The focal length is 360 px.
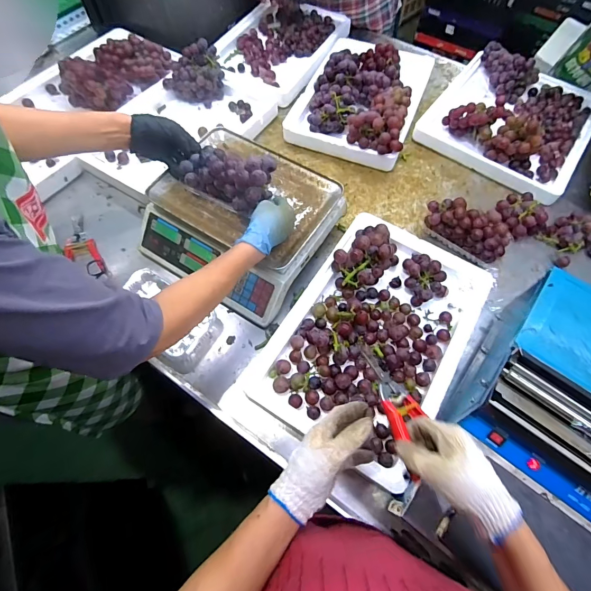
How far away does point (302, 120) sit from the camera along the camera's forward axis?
92.4 centimetres

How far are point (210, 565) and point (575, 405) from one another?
0.490 metres

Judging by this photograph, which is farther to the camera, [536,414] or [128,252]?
[128,252]

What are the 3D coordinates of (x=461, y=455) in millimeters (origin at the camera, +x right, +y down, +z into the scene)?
(173, 166, 370)

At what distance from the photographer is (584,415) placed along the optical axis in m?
0.468

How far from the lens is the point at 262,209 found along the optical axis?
0.573 meters

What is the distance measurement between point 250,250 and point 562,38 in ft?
5.730

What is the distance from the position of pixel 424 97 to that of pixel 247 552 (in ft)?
3.858

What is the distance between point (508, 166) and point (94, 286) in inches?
38.24

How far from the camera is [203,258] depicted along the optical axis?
700 mm

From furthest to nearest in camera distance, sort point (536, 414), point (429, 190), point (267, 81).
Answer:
point (267, 81) > point (429, 190) > point (536, 414)

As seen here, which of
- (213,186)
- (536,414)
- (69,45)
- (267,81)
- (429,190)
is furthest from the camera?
(69,45)

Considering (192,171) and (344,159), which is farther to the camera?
(344,159)

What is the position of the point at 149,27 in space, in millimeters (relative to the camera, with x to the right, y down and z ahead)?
(-436, -808, 1058)

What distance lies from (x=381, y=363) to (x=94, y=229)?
681mm

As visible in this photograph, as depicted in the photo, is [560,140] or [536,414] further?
[560,140]

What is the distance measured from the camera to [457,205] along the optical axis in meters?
0.738

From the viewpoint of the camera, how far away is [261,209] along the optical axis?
1.881ft

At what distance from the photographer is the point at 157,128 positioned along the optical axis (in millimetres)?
630

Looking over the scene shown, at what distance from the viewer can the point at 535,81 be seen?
3.318 ft

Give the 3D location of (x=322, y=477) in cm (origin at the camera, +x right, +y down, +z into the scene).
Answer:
(3.0, 19.7, 39.2)

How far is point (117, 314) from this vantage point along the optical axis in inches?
15.54

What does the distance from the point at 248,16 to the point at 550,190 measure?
3.595 feet
